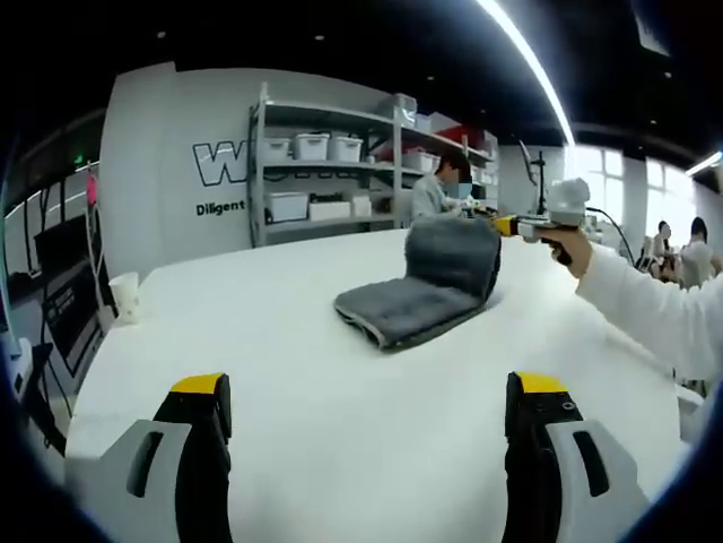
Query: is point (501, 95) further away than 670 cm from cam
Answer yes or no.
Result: no
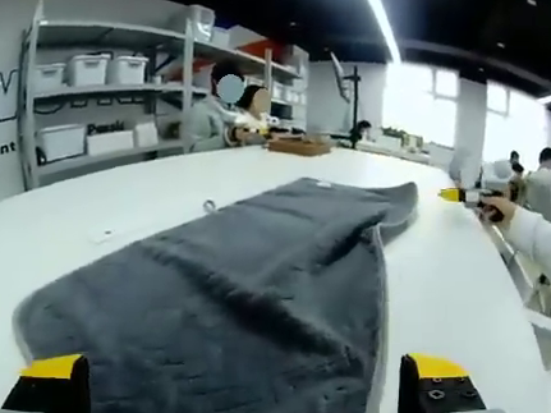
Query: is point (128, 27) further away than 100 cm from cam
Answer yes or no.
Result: yes
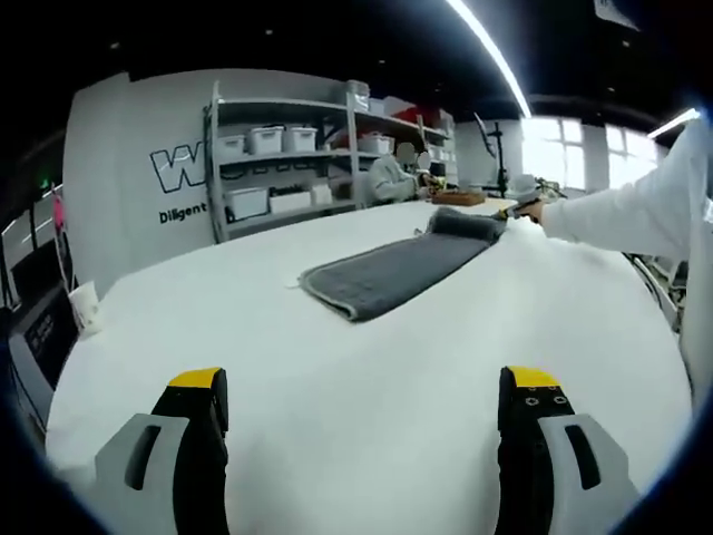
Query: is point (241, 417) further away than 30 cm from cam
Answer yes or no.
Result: no
